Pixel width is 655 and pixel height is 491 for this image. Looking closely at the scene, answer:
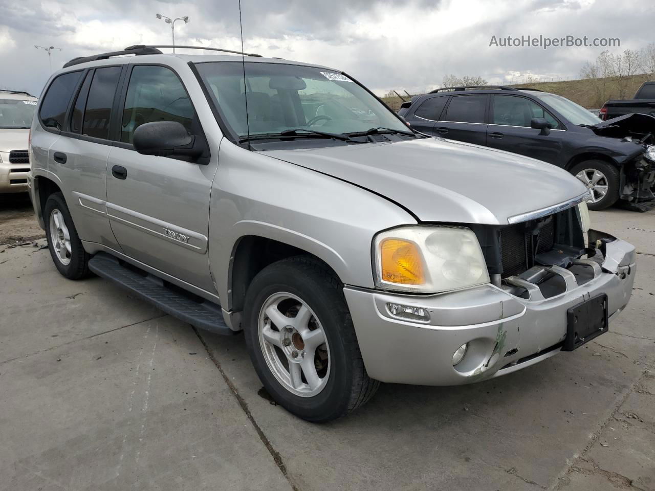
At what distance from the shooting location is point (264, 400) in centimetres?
279

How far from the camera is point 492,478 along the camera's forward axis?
218 centimetres

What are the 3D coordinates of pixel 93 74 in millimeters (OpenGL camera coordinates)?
(-1762, 1285, -4059)

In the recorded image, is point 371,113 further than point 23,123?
No

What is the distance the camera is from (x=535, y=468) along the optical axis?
223 centimetres

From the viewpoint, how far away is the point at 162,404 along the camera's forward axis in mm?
2768

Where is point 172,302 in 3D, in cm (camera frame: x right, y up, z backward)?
(-95, -35, -331)

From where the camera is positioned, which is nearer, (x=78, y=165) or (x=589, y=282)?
(x=589, y=282)

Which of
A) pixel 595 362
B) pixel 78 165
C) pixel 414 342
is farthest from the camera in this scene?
pixel 78 165

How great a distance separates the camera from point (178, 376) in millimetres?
3062

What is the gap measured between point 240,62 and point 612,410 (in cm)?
282

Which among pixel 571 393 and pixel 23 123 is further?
pixel 23 123

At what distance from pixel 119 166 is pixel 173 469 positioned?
6.53 feet

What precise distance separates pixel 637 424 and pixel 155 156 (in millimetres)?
2848

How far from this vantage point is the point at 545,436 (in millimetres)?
2443

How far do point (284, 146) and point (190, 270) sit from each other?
910 millimetres

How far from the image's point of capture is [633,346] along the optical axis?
10.8 feet

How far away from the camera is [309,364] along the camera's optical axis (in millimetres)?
2510

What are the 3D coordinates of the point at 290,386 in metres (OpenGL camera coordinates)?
(-0.18, -0.69, -2.62)

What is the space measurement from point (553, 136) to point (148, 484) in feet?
23.6

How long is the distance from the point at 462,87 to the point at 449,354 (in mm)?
7431

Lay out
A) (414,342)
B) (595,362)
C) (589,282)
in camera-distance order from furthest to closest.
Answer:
(595,362)
(589,282)
(414,342)

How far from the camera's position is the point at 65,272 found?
4.70 m
